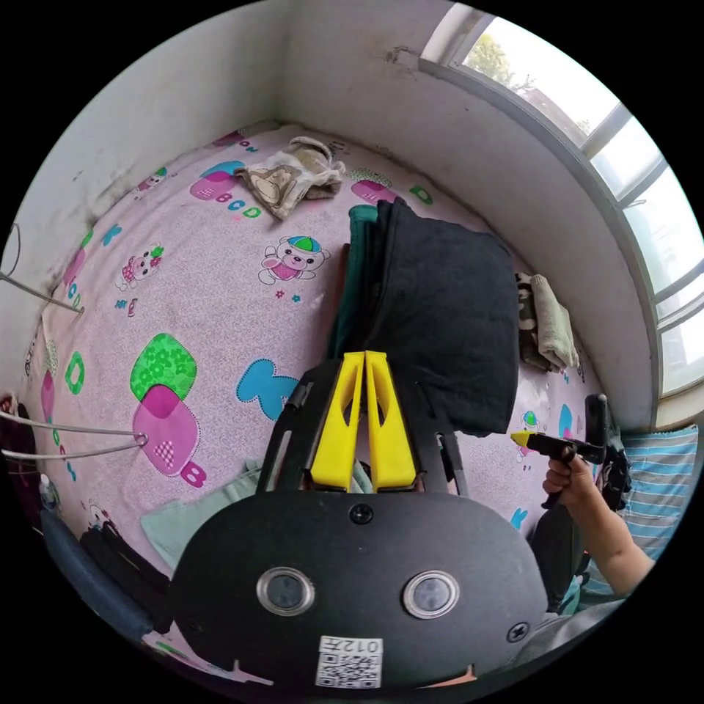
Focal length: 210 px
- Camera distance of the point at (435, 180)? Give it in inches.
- approx. 27.3 inches
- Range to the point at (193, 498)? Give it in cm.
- approx. 25.1 centimetres
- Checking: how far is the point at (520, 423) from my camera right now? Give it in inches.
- approx. 19.1 inches
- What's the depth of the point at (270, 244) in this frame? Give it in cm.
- approx. 42.4 centimetres
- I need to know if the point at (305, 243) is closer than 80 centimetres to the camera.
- yep
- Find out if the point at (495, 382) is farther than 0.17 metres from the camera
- yep
